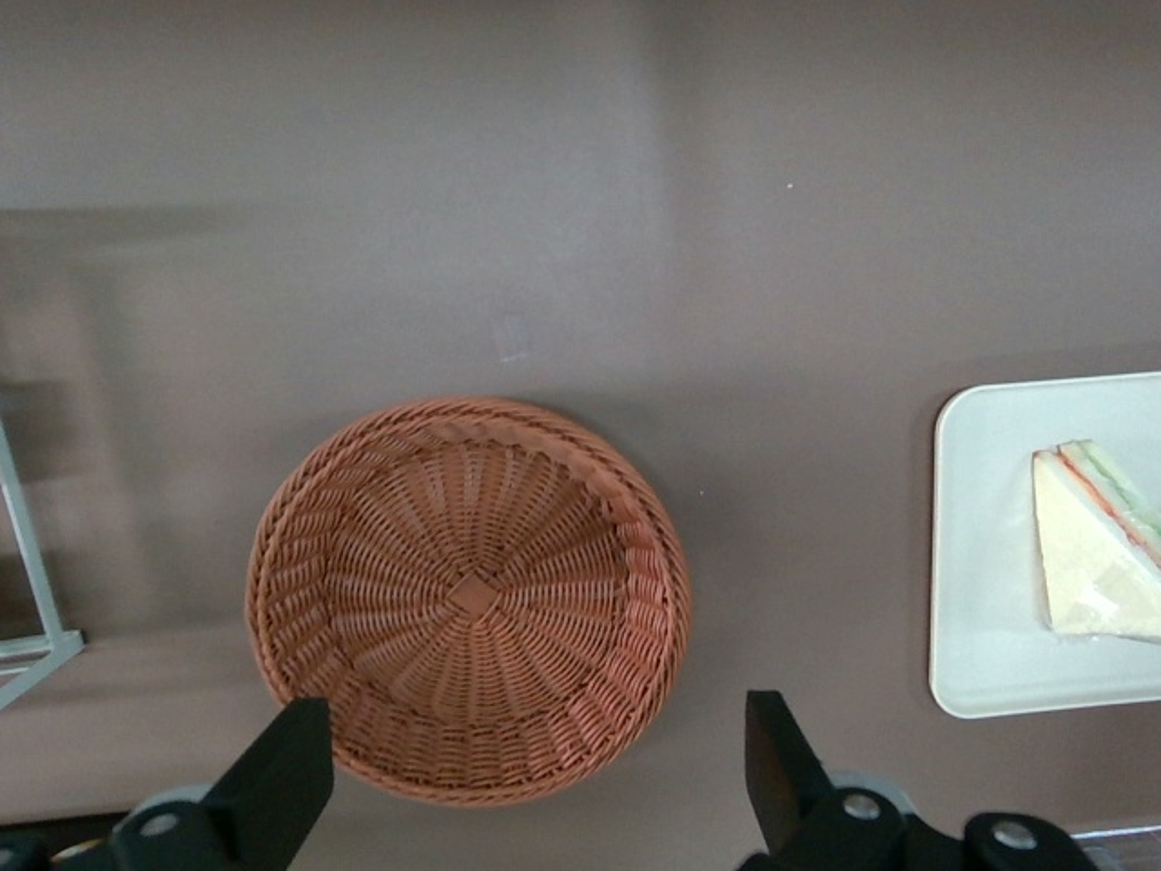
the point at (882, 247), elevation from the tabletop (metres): 0.000
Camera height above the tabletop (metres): 0.501
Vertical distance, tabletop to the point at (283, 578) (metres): 0.044
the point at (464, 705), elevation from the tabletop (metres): 0.017
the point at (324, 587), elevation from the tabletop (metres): 0.019
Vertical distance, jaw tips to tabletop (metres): 0.350
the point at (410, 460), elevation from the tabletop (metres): 0.017
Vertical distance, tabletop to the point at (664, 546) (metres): 0.060
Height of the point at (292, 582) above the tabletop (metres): 0.038
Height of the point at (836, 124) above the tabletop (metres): 0.000
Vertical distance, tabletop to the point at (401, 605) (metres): 0.017
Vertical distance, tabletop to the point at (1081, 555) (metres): 0.036
